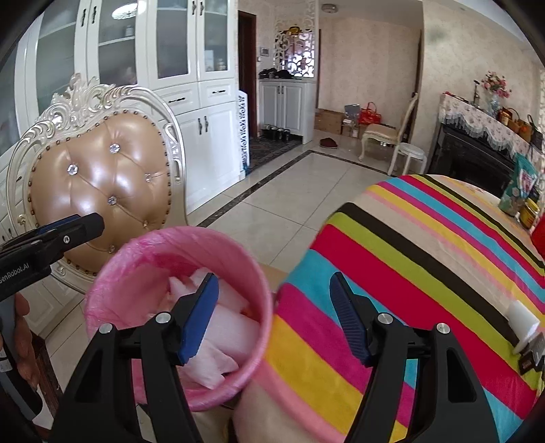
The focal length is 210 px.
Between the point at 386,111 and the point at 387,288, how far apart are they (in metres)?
3.97

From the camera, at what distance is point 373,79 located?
109.98 inches

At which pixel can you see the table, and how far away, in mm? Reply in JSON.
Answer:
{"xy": [426, 273], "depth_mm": 266}

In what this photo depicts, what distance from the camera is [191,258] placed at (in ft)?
1.02

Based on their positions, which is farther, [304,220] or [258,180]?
[258,180]

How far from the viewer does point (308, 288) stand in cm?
25.8

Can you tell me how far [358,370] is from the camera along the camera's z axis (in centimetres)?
17.0

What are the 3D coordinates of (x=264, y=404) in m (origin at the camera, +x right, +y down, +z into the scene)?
(-0.010, 0.173, 0.147)

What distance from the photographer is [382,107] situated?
3015mm

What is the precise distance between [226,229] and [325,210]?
0.81m

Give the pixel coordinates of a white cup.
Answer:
[523,324]

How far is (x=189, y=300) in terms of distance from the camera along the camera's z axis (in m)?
0.09

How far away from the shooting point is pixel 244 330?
0.23 metres

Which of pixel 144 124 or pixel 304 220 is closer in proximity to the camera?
pixel 144 124

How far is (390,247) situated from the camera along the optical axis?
312 millimetres

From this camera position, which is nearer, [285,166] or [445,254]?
[445,254]

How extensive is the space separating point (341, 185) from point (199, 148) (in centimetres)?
137.3

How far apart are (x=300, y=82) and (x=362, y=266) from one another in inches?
116.99

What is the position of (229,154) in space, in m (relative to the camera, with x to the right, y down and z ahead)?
(-0.404, -0.628, 1.787)
